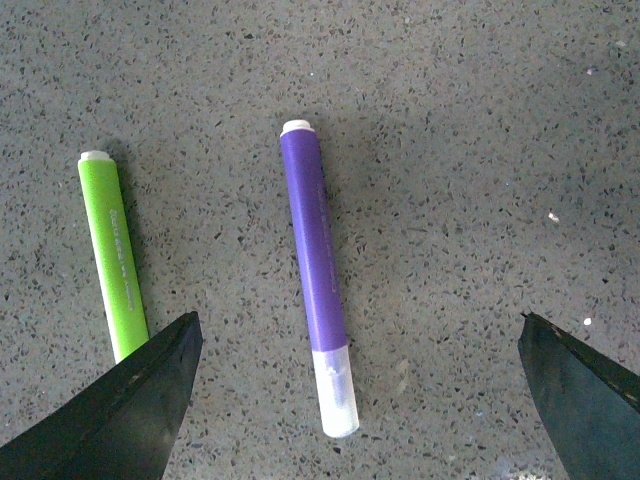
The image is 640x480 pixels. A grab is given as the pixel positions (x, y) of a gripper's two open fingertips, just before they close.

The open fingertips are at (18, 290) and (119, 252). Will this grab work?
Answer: No

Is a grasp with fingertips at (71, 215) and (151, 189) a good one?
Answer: Yes

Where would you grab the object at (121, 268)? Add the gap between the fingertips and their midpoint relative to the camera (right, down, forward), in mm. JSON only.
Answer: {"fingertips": [[83, 259], [154, 241]], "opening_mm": 36, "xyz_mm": [-92, 2, 182]}

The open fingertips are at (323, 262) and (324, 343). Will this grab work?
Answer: No

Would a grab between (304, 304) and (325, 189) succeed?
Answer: No

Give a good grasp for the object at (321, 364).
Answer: [[277, 281], [363, 268]]

